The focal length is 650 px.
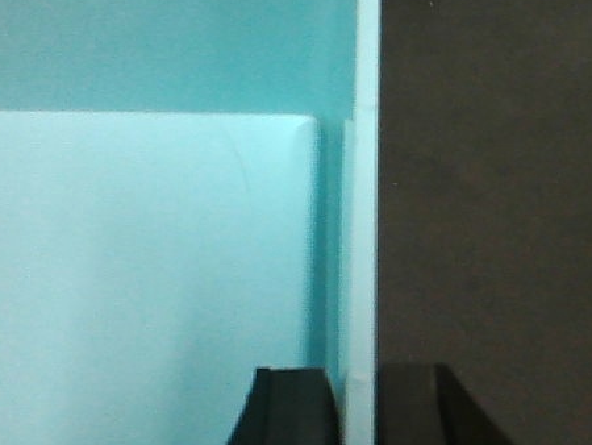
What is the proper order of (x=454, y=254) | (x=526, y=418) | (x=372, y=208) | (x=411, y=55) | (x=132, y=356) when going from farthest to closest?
(x=411, y=55), (x=454, y=254), (x=526, y=418), (x=132, y=356), (x=372, y=208)

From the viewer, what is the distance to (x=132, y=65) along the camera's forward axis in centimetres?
25.6

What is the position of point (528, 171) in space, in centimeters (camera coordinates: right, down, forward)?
(22.6, -4.9, 62.1)

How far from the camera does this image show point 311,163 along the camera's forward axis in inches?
9.47

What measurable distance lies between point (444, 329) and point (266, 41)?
1.120 feet

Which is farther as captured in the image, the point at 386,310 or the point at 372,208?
the point at 386,310

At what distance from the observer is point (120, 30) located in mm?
248

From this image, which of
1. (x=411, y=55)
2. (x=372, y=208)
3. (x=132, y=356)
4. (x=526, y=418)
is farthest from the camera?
(x=411, y=55)

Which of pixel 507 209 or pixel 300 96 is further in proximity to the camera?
pixel 507 209

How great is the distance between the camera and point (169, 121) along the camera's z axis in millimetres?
252

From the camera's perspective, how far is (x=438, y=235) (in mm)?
580

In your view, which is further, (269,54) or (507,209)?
(507,209)

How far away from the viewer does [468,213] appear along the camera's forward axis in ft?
1.95

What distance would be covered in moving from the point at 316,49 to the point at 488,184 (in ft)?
1.35

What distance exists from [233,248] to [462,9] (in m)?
0.66

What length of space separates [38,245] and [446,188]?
45.3 cm

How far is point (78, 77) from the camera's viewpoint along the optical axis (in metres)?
0.26

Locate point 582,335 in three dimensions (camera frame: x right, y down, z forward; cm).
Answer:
(23.1, 9.1, 51.0)

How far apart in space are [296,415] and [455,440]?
0.03 meters

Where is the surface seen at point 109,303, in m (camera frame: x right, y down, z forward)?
(-0.060, 0.027, 0.218)

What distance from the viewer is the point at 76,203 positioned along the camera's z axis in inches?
9.14

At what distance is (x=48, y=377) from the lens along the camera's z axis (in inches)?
8.42

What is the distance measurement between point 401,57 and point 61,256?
585mm
